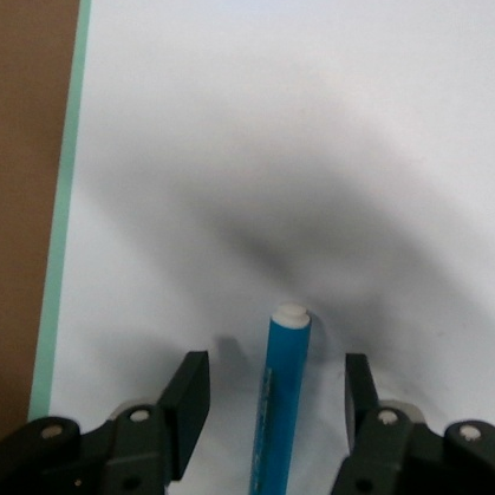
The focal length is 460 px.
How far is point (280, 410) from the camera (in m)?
0.18
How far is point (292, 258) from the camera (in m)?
0.18
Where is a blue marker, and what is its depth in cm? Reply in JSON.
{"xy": [281, 401], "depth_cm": 17.9}
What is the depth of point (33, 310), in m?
0.19
